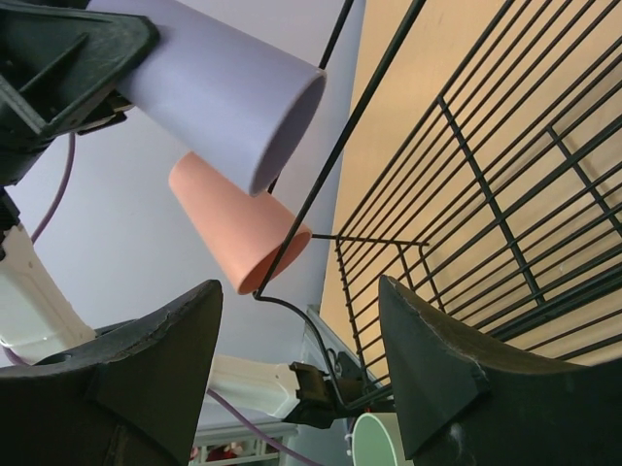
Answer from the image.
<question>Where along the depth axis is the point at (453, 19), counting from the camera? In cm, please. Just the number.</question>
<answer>50.7</answer>
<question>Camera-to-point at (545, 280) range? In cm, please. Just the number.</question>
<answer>35.0</answer>
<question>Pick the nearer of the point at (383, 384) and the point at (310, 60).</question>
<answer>point at (383, 384)</answer>
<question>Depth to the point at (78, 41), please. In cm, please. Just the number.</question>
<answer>19.2</answer>
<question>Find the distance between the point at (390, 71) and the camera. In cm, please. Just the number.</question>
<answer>64.7</answer>
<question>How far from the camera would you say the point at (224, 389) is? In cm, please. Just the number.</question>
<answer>51.6</answer>
